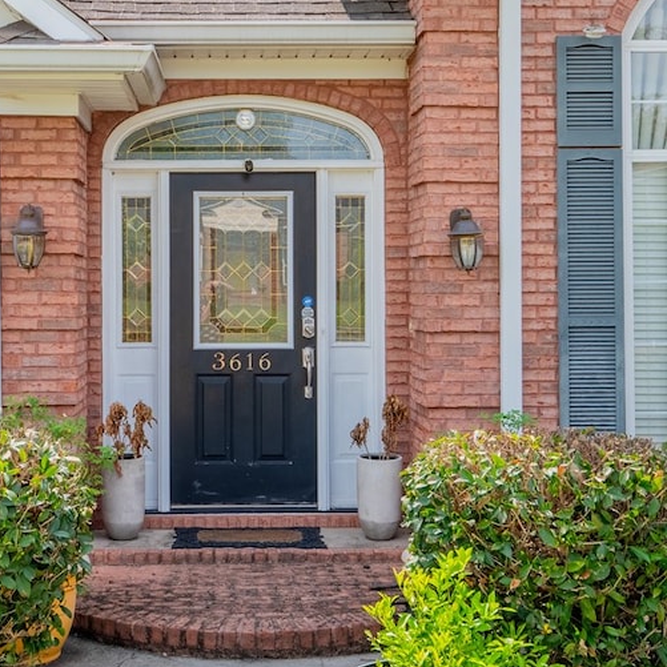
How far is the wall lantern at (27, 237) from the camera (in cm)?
575.4
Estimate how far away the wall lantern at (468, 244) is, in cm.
557.0
